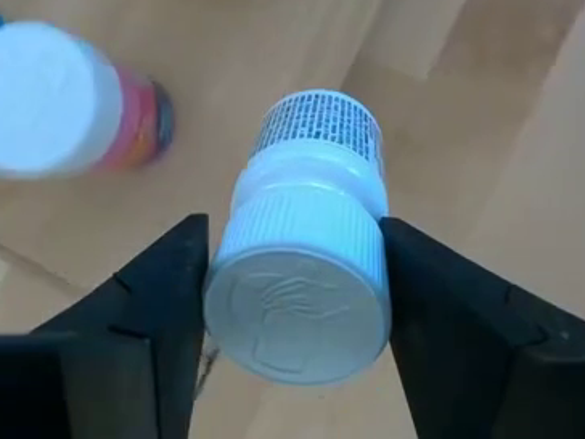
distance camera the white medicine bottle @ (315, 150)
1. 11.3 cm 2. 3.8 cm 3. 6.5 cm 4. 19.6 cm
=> 1. 11.3 cm
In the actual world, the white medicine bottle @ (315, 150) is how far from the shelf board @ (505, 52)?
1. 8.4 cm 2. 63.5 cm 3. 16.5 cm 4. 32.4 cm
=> 3. 16.5 cm
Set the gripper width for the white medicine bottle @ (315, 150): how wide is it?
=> 3.0 cm
